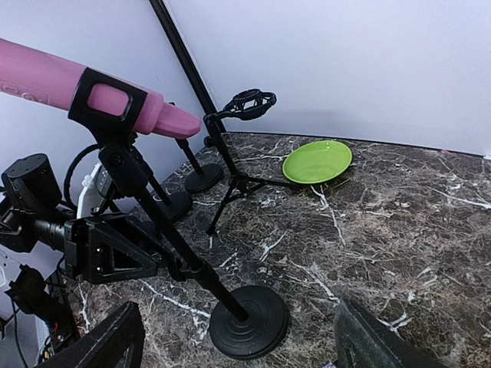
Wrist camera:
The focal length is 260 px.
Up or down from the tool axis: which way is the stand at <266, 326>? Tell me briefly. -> You'd move down.
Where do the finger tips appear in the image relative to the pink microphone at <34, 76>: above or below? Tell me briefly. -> The finger tips appear below the pink microphone at <34, 76> in the image.
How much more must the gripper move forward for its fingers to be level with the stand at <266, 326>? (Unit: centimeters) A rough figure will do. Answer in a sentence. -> Along the tool axis, the stand at <266, 326> sits beyond the tool tip by 13 cm.
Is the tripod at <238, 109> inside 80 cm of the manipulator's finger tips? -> yep
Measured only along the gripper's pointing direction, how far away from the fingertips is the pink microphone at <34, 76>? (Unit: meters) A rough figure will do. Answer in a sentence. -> Projected onto the approach axis, the distance from the fingertips to the pink microphone at <34, 76> comes to 0.07 m.
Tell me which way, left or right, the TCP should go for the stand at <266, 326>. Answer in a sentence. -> To center on the stand at <266, 326>, the arm must translate right.
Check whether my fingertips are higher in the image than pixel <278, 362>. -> Yep.
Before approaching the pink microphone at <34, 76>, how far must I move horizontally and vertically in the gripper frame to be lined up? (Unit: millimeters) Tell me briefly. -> Shift 126 mm left and 96 mm up.
